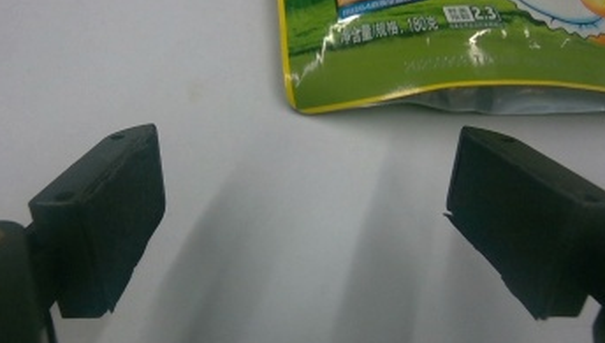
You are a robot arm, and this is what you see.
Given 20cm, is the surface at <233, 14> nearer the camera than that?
yes
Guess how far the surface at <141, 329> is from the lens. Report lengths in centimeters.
roughly 9.7cm
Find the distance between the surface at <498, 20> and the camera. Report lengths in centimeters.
roughly 13.5cm
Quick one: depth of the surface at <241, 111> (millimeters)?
roughly 134mm
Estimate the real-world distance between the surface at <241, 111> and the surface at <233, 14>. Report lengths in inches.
roughly 2.0in
